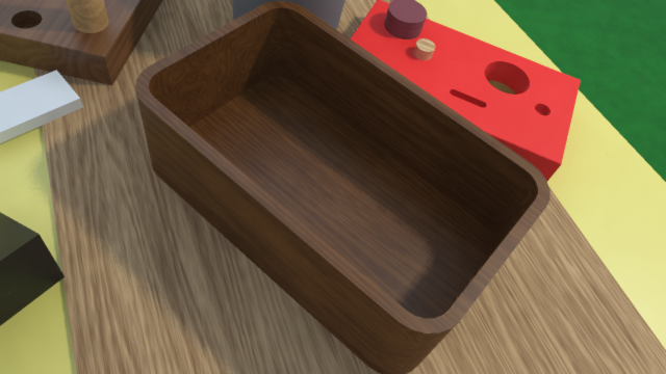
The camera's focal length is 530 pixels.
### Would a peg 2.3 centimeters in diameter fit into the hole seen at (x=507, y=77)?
yes

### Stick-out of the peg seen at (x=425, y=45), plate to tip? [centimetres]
0.8 centimeters

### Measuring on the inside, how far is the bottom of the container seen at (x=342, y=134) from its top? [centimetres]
5.6 centimeters

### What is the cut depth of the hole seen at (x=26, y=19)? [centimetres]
1.1 centimeters

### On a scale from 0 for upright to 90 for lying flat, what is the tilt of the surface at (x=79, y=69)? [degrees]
0 degrees

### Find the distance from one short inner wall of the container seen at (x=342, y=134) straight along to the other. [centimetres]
18.7 centimeters

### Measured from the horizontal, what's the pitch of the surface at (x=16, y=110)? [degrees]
0 degrees

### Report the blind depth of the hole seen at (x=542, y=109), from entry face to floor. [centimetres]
0.6 centimeters

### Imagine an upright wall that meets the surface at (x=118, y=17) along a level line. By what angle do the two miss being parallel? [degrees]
90 degrees

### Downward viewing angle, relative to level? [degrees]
54 degrees

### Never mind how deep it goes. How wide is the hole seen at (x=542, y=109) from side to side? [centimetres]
1.1 centimeters

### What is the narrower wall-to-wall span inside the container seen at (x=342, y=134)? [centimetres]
10.7 centimeters

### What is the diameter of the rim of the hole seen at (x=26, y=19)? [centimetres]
1.8 centimeters

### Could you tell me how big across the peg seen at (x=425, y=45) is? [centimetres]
1.4 centimeters

